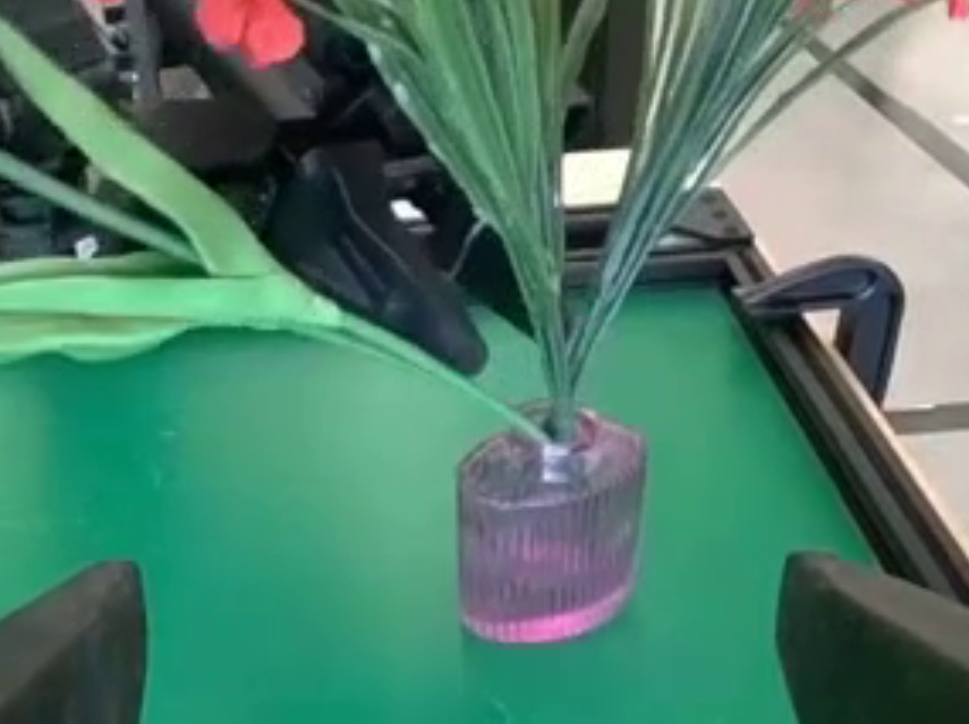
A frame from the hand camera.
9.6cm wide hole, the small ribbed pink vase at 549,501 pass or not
yes
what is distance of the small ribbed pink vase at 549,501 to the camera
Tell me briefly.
I'd estimate 37.1cm.
